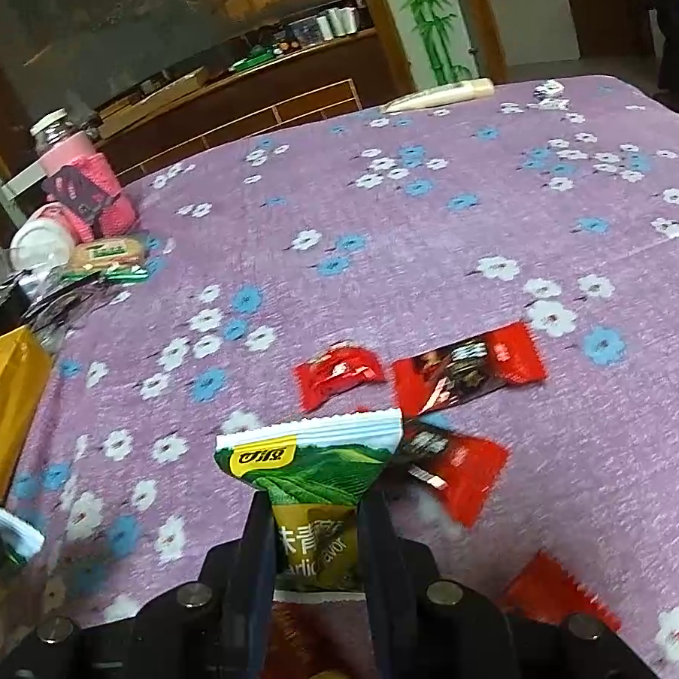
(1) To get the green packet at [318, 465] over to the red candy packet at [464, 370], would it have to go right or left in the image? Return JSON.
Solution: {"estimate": "right"}
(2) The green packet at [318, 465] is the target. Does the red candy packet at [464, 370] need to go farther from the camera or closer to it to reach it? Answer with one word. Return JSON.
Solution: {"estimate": "closer"}
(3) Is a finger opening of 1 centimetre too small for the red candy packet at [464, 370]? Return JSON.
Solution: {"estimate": true}
